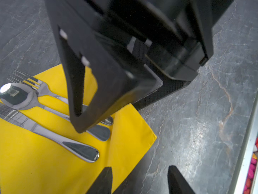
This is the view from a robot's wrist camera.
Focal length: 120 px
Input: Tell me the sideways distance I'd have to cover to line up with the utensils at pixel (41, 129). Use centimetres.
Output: 12.8 centimetres left.
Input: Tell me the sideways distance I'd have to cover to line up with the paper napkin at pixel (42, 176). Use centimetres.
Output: 11.5 centimetres left.
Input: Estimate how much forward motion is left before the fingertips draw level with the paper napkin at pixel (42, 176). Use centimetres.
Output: 3.5 centimetres.
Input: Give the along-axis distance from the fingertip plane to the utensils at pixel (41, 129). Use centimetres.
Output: 7.1 centimetres.
